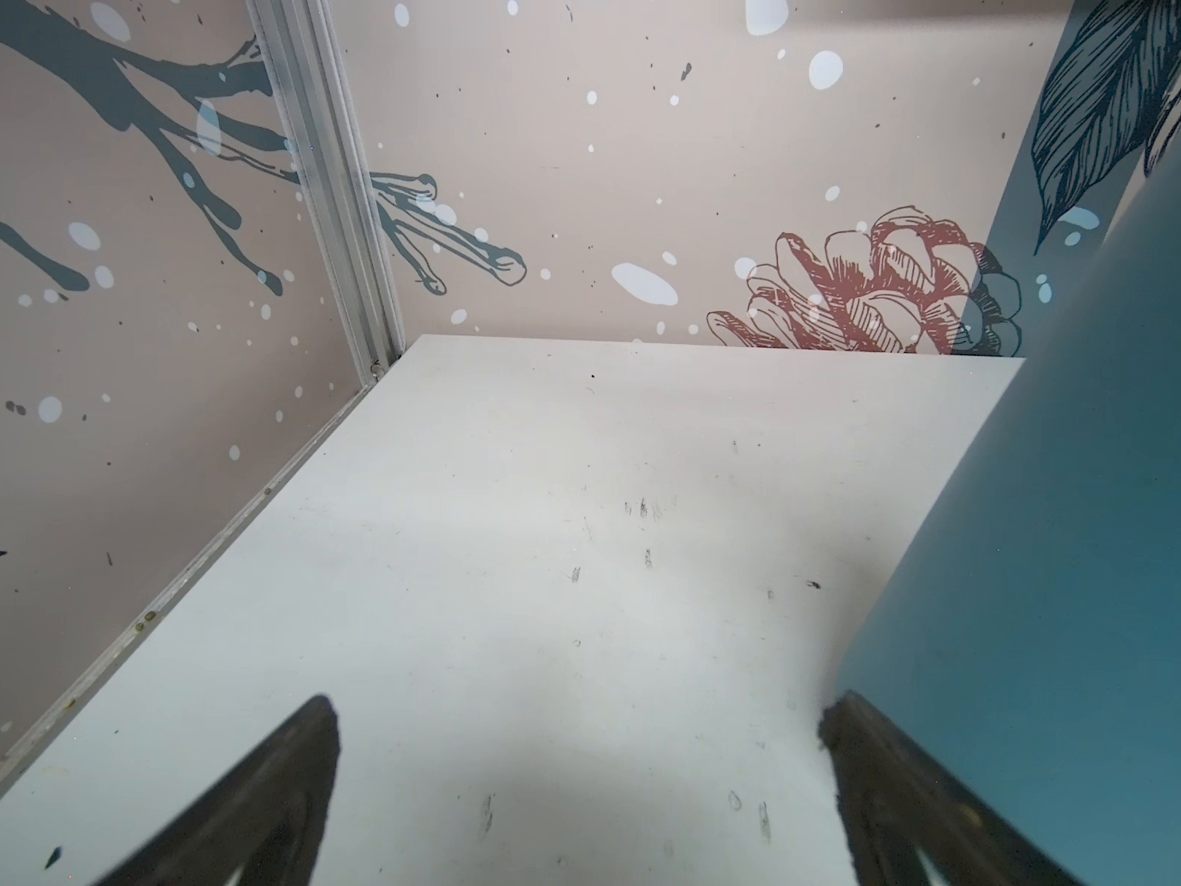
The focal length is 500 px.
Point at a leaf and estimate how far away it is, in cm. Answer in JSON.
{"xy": [1107, 84], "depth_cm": 35.2}
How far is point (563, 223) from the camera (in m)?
0.45
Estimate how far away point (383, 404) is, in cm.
40.2
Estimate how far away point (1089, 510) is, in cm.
10.2
